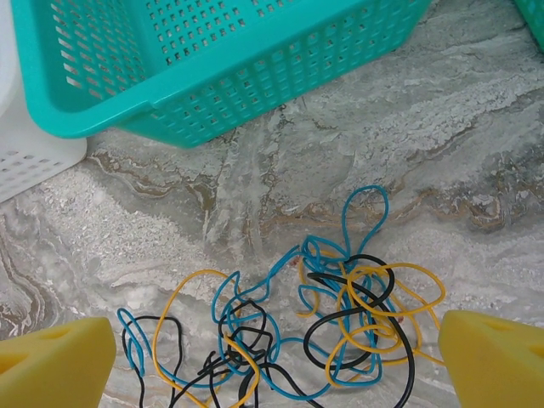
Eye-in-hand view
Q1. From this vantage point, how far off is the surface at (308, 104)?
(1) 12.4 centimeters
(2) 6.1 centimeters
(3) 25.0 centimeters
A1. (3)

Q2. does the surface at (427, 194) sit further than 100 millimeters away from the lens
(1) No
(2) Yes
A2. (2)

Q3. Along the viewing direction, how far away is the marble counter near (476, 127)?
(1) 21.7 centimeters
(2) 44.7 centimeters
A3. (1)

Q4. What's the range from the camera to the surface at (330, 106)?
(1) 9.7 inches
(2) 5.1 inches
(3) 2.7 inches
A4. (1)

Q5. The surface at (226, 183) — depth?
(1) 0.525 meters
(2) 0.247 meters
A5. (2)

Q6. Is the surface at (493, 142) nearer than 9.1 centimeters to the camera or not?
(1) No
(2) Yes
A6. (1)

